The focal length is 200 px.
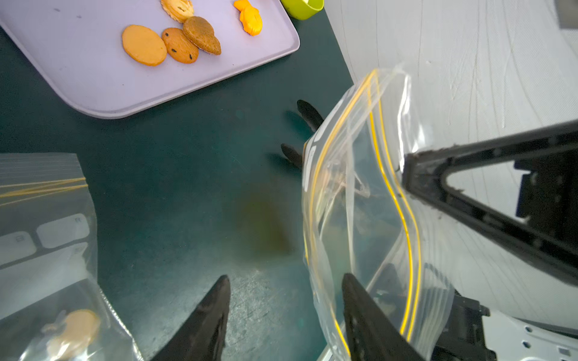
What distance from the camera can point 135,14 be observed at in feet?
0.76

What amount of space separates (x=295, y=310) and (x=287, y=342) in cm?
3.4

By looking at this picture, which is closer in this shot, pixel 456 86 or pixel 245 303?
pixel 245 303

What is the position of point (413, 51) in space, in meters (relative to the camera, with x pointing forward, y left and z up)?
(0.476, -0.300, 0.270)

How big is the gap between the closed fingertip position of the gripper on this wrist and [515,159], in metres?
0.12

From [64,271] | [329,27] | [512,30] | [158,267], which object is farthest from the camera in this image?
[329,27]

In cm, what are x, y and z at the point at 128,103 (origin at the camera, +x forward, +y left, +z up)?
(20.6, 16.0, 6.7)

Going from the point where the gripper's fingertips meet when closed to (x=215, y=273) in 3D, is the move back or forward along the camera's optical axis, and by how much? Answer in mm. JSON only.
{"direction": "forward", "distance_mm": 126}

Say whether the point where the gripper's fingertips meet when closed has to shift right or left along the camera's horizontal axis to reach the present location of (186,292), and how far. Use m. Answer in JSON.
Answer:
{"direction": "left", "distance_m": 0.098}

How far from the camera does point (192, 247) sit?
213 mm

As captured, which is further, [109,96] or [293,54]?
[293,54]

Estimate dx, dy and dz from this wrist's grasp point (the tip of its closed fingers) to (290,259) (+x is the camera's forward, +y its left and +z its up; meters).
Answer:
(0.190, -0.006, -0.062)

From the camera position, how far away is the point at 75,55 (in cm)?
18.8

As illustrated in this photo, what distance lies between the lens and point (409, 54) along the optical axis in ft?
1.58

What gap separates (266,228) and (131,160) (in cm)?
16.7

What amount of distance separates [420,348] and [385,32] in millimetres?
590

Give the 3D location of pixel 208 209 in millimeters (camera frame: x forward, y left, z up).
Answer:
(232, 88, -38)

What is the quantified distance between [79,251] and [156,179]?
0.254 feet

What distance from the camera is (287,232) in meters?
0.29

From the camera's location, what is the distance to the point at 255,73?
12.88 inches

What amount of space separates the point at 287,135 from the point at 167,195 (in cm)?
19.6

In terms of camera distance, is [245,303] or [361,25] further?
[361,25]

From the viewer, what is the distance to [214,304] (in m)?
0.07

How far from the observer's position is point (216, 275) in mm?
221

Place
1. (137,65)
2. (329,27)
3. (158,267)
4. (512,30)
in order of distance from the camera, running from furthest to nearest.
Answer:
1. (329,27)
2. (512,30)
3. (137,65)
4. (158,267)

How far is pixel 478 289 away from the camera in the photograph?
1.720 ft

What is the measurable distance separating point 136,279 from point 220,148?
0.15m
